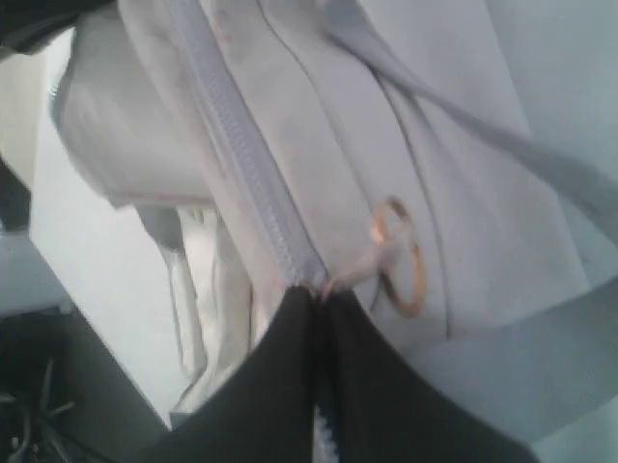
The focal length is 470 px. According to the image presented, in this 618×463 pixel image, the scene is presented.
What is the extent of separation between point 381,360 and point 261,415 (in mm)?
25

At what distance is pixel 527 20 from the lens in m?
0.25

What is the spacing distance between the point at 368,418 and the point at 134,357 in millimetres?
523

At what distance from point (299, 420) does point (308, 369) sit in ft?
0.08

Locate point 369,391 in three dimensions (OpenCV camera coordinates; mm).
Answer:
(9, 28, 74)

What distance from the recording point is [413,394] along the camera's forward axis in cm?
7.2

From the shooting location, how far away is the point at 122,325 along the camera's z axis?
0.55 m

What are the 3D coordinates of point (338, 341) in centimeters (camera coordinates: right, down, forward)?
(0.6, 2.5, 9.1)

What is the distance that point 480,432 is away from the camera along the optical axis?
0.06 meters

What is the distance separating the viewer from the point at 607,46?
0.22m

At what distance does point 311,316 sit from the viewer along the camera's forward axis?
10.2cm

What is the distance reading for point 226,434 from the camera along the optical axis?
6.3 cm

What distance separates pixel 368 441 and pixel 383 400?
11mm

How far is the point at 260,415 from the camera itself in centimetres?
6.8

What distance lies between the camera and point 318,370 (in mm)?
105

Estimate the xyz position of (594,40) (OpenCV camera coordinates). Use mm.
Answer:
(135, -80, 227)
